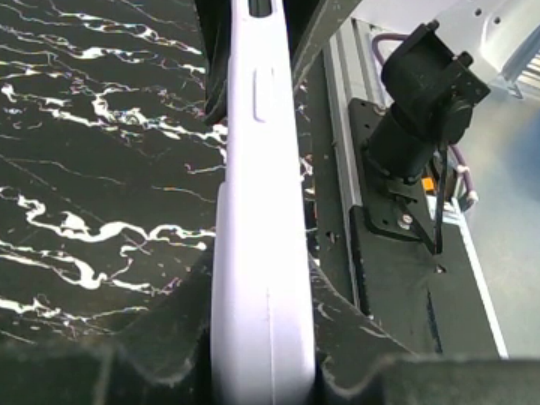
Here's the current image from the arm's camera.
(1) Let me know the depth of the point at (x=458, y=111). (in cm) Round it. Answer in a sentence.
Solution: In this image, the depth of the point at (x=458, y=111) is roughly 50 centimetres.
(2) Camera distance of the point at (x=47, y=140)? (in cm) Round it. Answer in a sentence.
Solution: Measured from the camera, the point at (x=47, y=140) is 48 centimetres away.
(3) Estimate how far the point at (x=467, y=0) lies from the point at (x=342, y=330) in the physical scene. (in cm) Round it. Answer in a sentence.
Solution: Measured point to point, the point at (x=342, y=330) and the point at (x=467, y=0) are 47 centimetres apart.
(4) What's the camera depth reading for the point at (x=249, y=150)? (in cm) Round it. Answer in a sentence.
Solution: From the lens, the point at (x=249, y=150) is about 9 centimetres away.
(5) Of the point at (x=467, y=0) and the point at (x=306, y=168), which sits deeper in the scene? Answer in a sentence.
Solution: Checking the point at (x=467, y=0) against the point at (x=306, y=168), the farther from the camera turns out to be the point at (x=306, y=168).
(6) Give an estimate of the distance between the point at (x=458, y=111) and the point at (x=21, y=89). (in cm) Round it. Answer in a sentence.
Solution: The distance separating the point at (x=458, y=111) and the point at (x=21, y=89) is roughly 38 centimetres.
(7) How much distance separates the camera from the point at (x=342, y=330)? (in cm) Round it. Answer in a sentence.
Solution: The range from the camera to the point at (x=342, y=330) is 9 centimetres.
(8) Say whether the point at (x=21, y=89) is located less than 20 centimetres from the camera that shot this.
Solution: no
